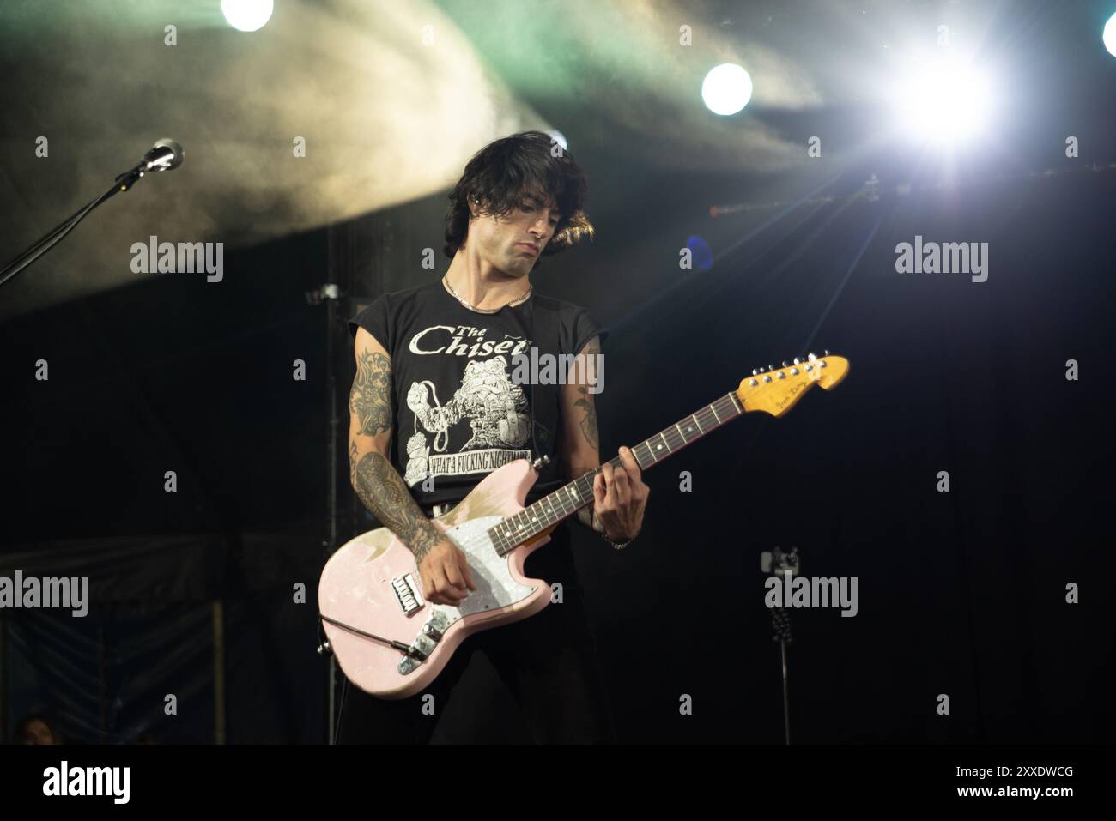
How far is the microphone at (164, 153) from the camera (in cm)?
329.9
